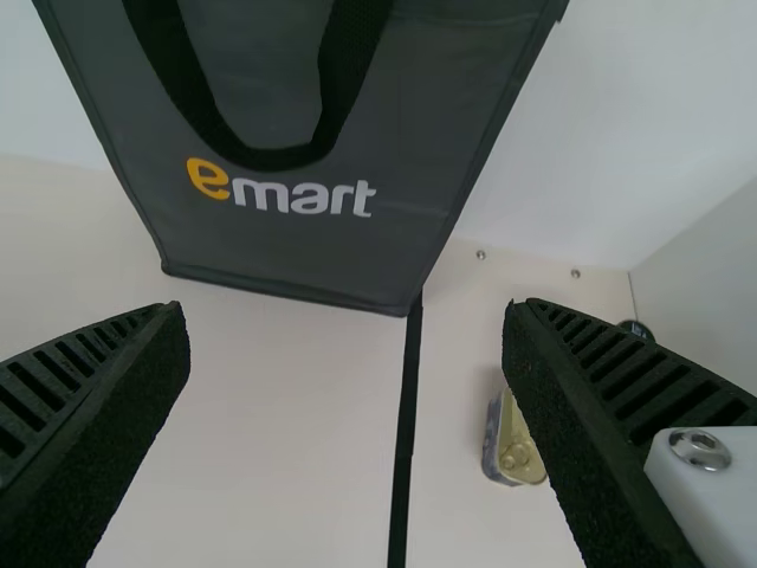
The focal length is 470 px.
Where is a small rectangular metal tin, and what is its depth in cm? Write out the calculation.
Position in the image: (521, 456)
Opposite edges: (488, 409), (520, 484)
Size in pixels = sqrt((520 - 488)**2 + (484 - 409)**2) = 82 px
Real size ~ 8.6 cm
Depth = focal length * real size / size in pixels = 470 * 8.6 / 82 = 49.3 cm
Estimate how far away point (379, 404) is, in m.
0.512
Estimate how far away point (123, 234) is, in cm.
55.5
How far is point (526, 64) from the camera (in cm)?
26.0
